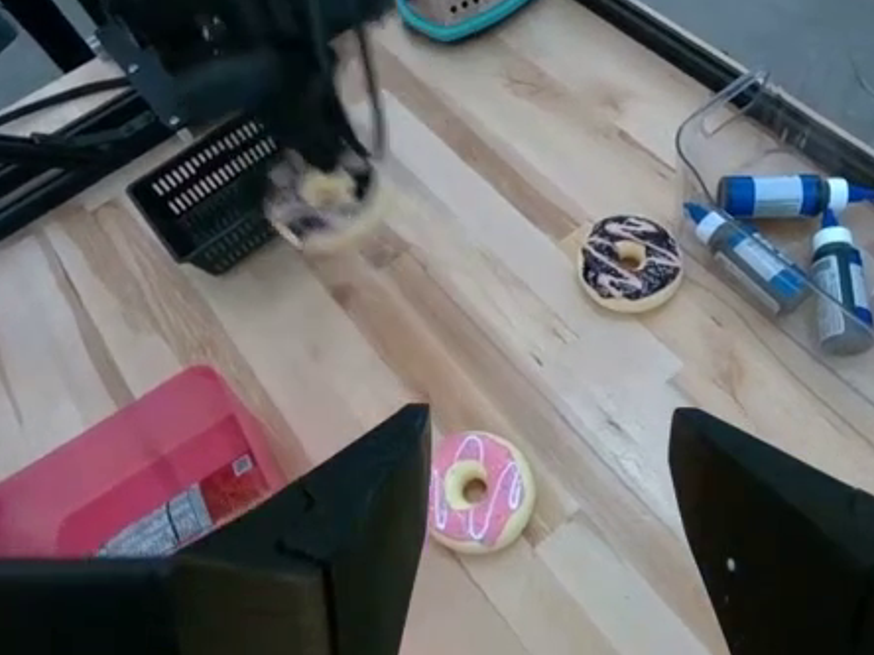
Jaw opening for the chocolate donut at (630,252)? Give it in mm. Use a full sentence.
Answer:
From the image, the width of the chocolate donut at (630,252) is estimated at 79 millimeters.
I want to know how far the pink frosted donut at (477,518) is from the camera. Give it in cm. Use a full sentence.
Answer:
In this image, the depth of the pink frosted donut at (477,518) is roughly 42.4 centimeters.
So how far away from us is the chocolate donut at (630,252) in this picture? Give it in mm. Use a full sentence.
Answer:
From the lens, the chocolate donut at (630,252) is about 518 millimeters away.
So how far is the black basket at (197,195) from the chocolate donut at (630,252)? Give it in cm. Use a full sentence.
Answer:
As the crow flies, the black basket at (197,195) to the chocolate donut at (630,252) is 40.2 centimeters.
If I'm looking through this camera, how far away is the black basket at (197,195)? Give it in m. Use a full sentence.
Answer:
From the viewpoint of this photo, the black basket at (197,195) is 0.599 meters away.
